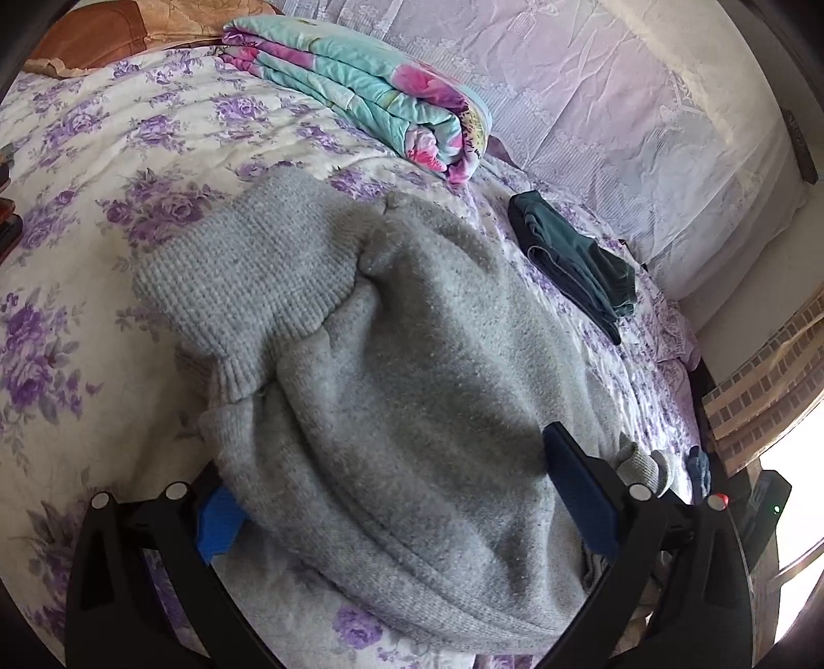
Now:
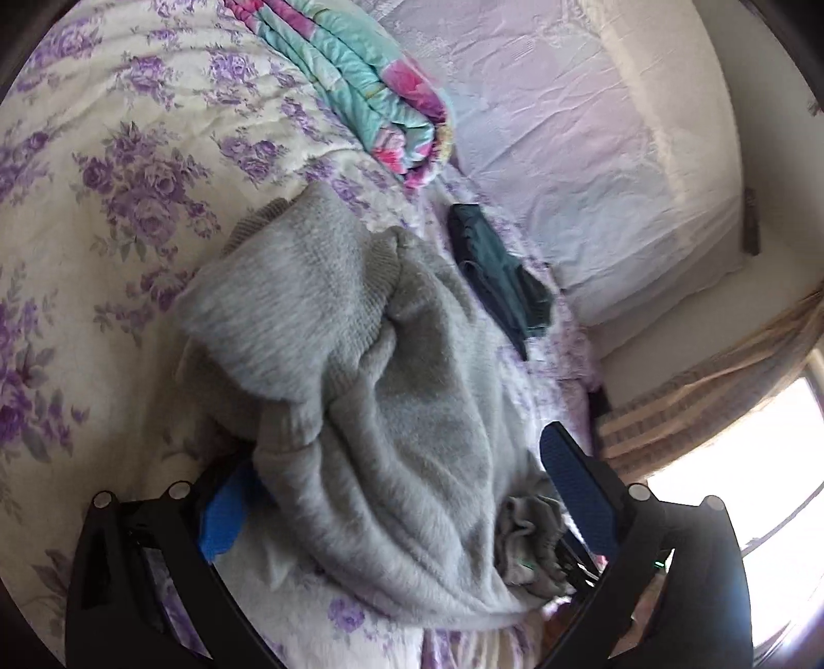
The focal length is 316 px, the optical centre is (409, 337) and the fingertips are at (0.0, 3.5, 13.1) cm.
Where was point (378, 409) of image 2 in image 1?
[349, 373]
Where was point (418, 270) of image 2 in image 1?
[396, 220]
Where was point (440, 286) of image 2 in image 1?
[425, 232]
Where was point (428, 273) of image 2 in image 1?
[412, 223]
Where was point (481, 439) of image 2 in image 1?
[519, 412]
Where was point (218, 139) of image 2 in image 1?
[234, 168]
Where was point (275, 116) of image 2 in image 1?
[291, 140]
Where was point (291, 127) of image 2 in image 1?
[310, 146]
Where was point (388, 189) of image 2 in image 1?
[427, 185]
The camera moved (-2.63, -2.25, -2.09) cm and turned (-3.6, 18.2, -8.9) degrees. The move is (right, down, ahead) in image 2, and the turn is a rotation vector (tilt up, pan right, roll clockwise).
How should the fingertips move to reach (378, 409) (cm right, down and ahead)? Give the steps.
In image 1: (349, 373)
Lens distortion: small
With the camera's turn undone = (349, 373) rotated by (3.6, -18.2, 8.9) degrees = (231, 337)
Shift in x = 231 - 378 = -147 px
Pixels from centre = 231 - 409 = -178 px
Depth = (focal length * move right - pixels from centre * move ahead) / shift = (316 * (-2.63) - (-178) * (-2.09)) / (-147) = (-831.08 - 372.02) / (-147) = -1203.1 / (-147) = 8.2 cm
Right of the camera = (x - centre x) * depth / focal length = (378 - 409) * 8.2 / 316 = -0.8 cm
Down from the camera = (y - centre y) * depth / focal length = (409 - 337) * 8.2 / 316 = 1.9 cm
Offset = (right, down, depth) - fingertips = (-0.8, 1.9, 8.2) - (0.0, 3.5, 13.1) = (-0.8, -1.6, -4.9) cm
Would closing now pinch that exact spot? no
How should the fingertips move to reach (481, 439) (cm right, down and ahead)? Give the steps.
In image 1: (519, 412)
Lens distortion: small
With the camera's turn undone = (519, 412) rotated by (3.6, -18.2, 8.9) degrees = (404, 396)
Shift in x = 404 - 481 = -77 px
Pixels from centre = 404 - 409 = -5 px
Depth = (focal length * move right - pixels from centre * move ahead) / shift = (316 * (-2.63) - (-5) * (-2.09)) / (-77) = (-831.08 - 10.45) / (-77) = -841.53 / (-77) = 10.9 cm
Right of the camera: about 2.7 cm
Down from the camera: about 3.7 cm
Offset = (right, down, depth) - fingertips = (2.7, 3.7, 10.9) - (0.0, 3.5, 13.1) = (2.7, 0.2, -2.2) cm
Would closing now pinch that exact spot? maybe
